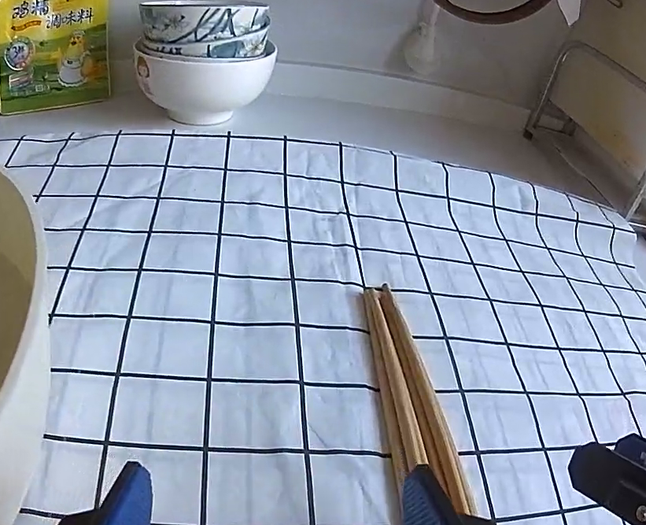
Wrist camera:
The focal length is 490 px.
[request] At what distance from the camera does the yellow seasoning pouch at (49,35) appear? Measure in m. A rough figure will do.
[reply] 0.41
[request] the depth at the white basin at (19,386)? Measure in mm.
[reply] 124
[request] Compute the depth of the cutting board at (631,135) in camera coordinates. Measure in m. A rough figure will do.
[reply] 0.45
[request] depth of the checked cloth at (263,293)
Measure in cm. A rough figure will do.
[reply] 28
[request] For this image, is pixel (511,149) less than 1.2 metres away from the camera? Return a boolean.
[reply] True
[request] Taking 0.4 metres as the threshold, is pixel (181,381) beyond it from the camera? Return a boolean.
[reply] False
